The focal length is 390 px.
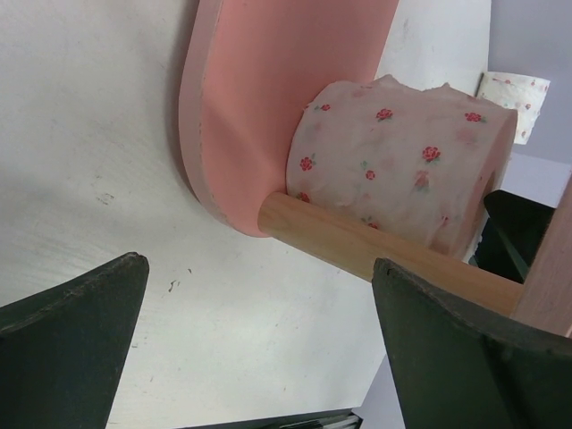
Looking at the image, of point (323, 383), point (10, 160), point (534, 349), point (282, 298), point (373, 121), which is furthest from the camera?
point (323, 383)

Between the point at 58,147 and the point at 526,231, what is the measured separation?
27.0 centimetres

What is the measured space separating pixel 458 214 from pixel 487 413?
0.493 feet

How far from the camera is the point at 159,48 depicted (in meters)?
0.191

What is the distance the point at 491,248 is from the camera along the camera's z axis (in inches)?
12.32

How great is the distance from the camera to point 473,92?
2.384ft

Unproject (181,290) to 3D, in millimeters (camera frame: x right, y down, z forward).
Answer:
(-71, 52, 261)

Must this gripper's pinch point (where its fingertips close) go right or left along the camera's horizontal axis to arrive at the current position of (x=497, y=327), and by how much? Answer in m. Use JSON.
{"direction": "right", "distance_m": 0.055}

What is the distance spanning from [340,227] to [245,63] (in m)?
0.104

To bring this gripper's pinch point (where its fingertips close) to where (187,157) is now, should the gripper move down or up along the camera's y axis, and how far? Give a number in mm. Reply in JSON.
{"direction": "up", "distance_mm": 49}

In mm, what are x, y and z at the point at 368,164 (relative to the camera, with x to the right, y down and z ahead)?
(48, -29, 230)

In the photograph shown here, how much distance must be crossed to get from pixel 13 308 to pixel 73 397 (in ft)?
0.088

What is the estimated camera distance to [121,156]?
192 mm

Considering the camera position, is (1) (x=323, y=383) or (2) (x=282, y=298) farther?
(1) (x=323, y=383)

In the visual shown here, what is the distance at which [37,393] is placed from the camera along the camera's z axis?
0.260ft

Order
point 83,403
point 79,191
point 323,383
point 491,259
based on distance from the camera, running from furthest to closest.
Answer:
point 323,383
point 491,259
point 79,191
point 83,403

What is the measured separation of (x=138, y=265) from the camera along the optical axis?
0.139 meters

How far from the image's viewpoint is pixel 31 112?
0.153m

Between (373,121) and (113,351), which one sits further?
(373,121)

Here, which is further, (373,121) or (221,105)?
(373,121)

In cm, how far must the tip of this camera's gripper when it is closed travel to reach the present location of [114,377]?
6.2

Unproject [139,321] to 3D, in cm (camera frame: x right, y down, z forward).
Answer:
(-9.2, 6.8, 24.0)

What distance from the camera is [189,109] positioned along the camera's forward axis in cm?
19.2

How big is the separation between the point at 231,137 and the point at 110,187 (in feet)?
0.224

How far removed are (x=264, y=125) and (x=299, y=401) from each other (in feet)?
1.393

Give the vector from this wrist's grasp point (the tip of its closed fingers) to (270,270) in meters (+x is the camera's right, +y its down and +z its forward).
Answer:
(-0.003, 0.031, 0.199)

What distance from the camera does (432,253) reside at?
0.661 ft
